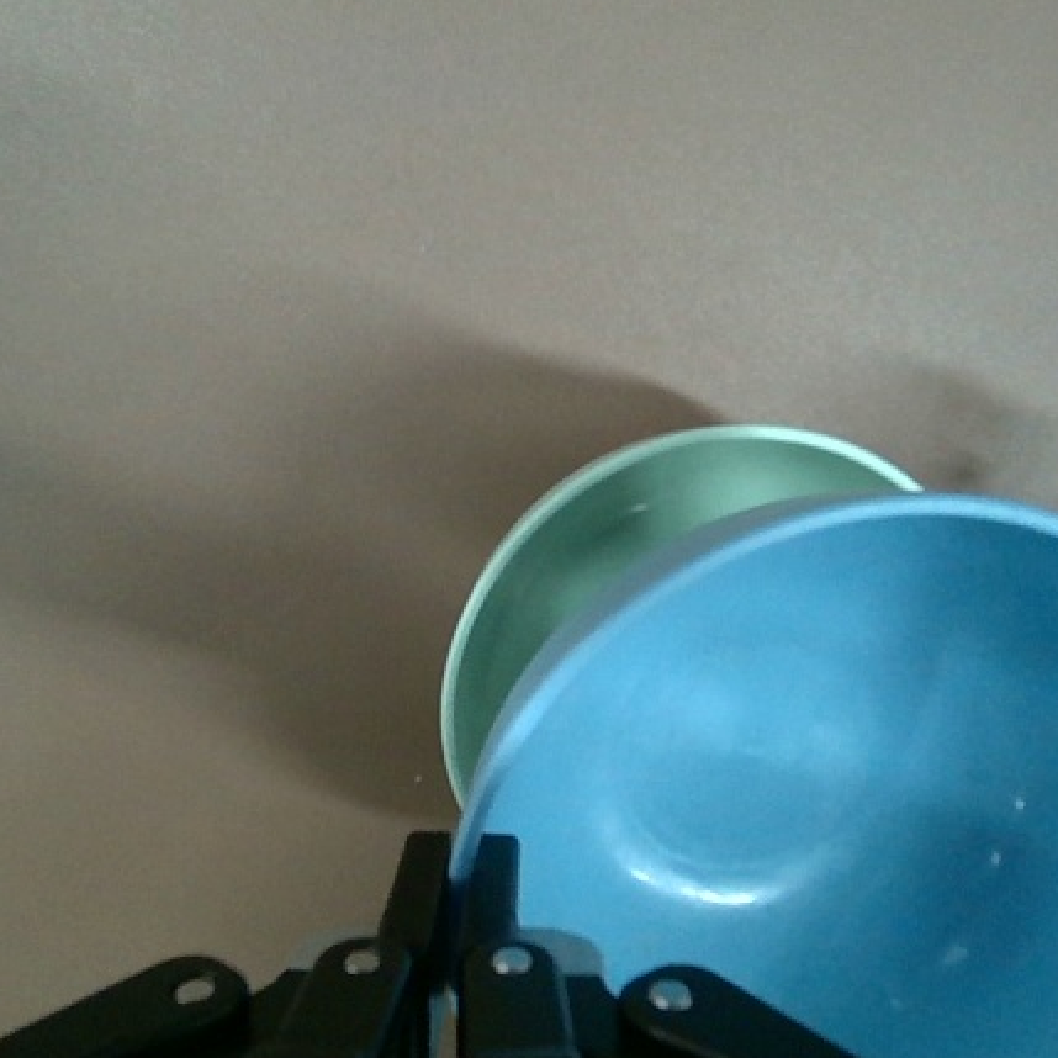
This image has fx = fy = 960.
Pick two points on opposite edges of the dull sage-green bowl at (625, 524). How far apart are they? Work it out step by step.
Physical size ~ 10.0 cm
Edge pixels: (443, 689), (815, 433)
Size in pixels = sqrt((815 - 443)**2 + (689 - 433)**2) = 452 px
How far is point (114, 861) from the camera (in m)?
0.28
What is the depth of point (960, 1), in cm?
23.4
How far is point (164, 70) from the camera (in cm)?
22.1
